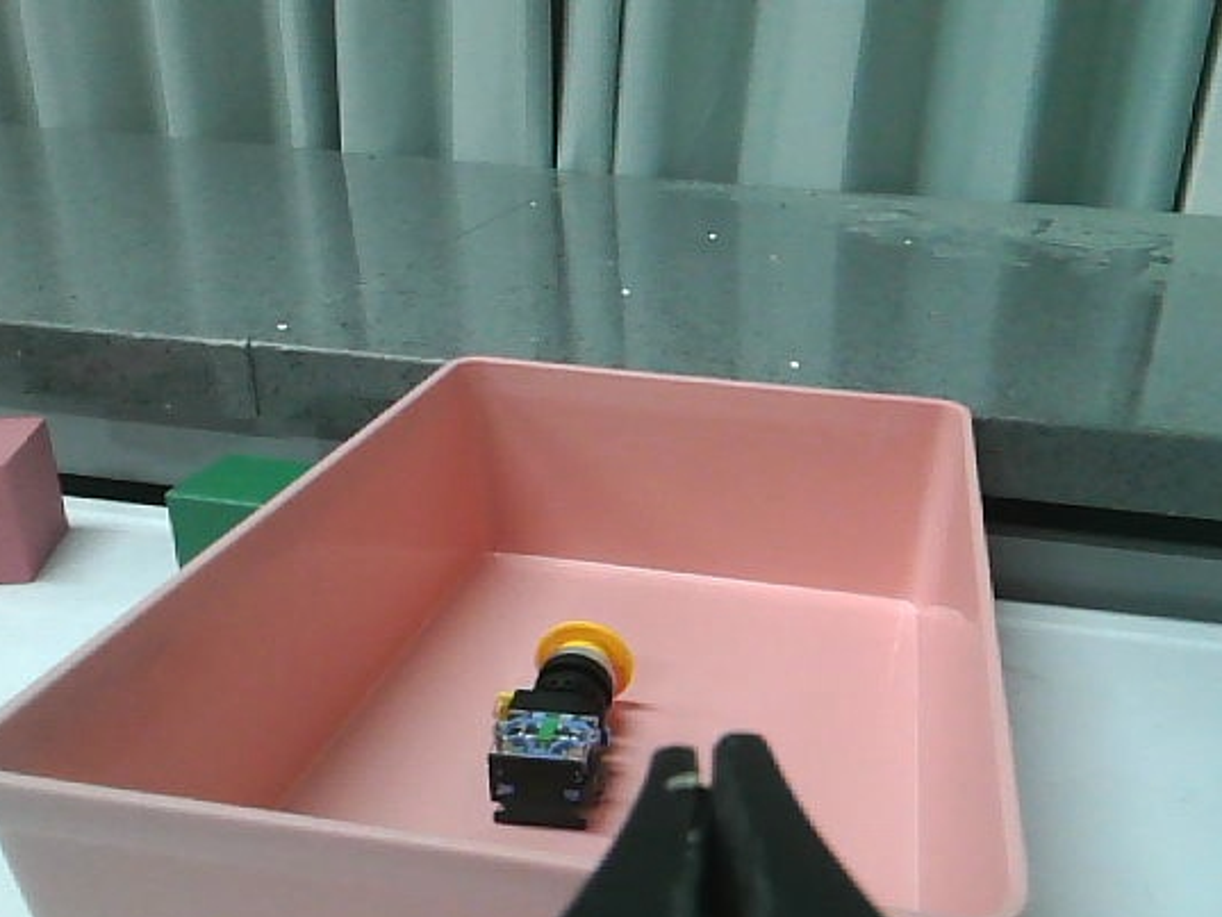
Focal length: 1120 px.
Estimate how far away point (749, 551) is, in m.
0.541
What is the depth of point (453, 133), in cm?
112.1
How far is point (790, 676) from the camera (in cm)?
47.4
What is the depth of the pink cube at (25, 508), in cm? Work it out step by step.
Physical size: about 7.8 cm
Edge pixels: (25, 417), (25, 581)
Size in pixels = 581 - 417 = 164 px
Depth = focal length * physical size / size in pixels = 1120 * 7.8 / 164 = 53.3 cm
